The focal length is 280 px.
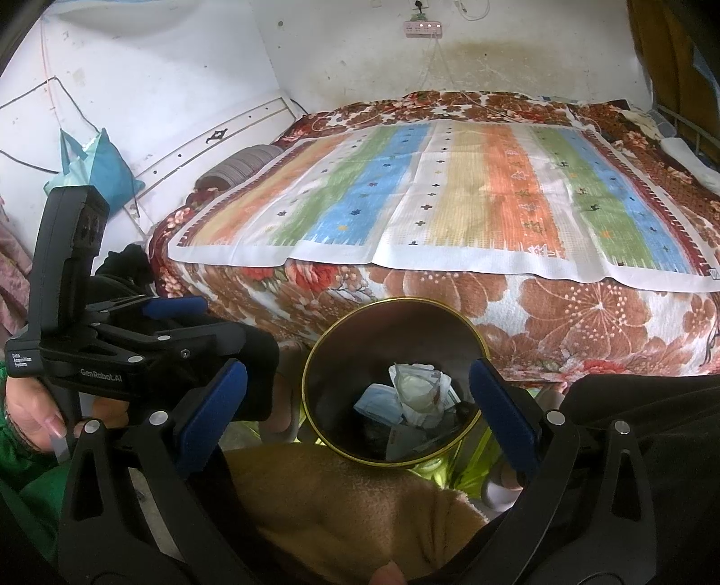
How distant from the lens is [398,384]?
0.444 m

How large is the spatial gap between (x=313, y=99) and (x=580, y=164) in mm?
1520

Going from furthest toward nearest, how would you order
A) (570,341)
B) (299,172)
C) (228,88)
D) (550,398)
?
(228,88), (299,172), (550,398), (570,341)

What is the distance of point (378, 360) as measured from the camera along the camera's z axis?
498 millimetres

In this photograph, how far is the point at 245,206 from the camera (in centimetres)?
72.7

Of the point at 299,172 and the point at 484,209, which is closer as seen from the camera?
the point at 484,209

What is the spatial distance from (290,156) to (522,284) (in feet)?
3.453

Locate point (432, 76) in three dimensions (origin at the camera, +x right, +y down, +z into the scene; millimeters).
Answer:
(384, -1062, 1077)

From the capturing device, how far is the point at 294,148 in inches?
45.60

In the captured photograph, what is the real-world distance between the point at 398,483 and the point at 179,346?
0.310 m

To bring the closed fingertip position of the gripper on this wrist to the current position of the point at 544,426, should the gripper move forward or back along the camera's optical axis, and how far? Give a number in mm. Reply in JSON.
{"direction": "back", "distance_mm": 67}

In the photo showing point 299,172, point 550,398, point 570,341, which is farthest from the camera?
point 299,172

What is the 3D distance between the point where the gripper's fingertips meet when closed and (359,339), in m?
0.325

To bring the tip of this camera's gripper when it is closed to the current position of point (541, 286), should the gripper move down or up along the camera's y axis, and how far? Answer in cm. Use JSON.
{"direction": "up", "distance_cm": 3.5}

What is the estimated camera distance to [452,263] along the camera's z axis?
14.44 inches

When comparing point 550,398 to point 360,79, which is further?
point 360,79

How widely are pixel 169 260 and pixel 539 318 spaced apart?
909 mm

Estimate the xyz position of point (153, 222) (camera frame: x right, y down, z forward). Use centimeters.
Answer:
(-85.7, -26.4, 91.5)

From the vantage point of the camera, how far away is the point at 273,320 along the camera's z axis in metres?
0.663

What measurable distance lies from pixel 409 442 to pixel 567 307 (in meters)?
0.321

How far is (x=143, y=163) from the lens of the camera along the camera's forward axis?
33.34 inches

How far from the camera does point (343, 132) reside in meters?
1.158

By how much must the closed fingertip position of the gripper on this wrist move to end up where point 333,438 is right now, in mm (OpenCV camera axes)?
(-30, 155, 177)

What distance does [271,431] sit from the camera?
53.3 cm

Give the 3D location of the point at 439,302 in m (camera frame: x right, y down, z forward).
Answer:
(0.118, 0.025, 0.385)

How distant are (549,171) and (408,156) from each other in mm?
385

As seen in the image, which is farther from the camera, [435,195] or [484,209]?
[435,195]
